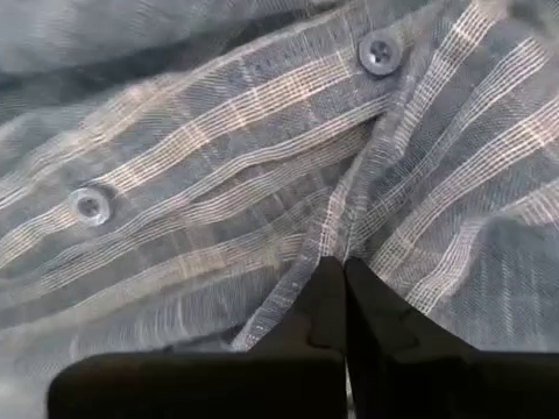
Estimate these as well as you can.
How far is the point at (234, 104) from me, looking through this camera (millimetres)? I'd estimate 109 mm.
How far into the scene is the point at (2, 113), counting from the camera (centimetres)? Around 11.6 cm.
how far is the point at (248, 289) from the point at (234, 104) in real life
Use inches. Roughly 2.3 in.
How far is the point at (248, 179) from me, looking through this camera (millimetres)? The depth is 119 mm.
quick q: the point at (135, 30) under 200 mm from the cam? Yep
